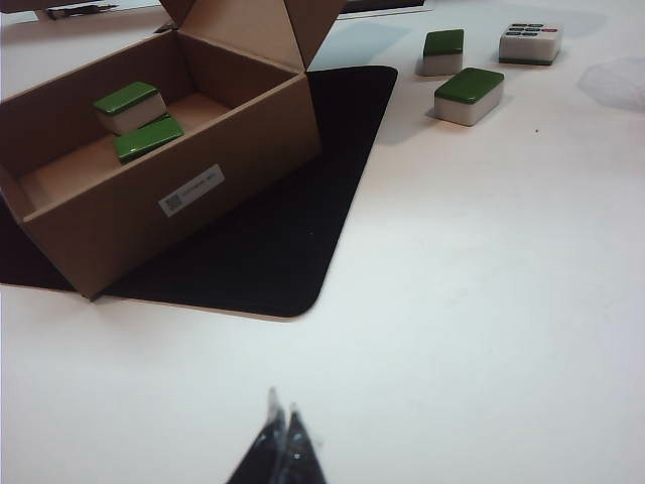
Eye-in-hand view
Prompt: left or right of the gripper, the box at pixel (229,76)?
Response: left

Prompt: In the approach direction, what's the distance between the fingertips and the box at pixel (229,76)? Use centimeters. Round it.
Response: 34cm

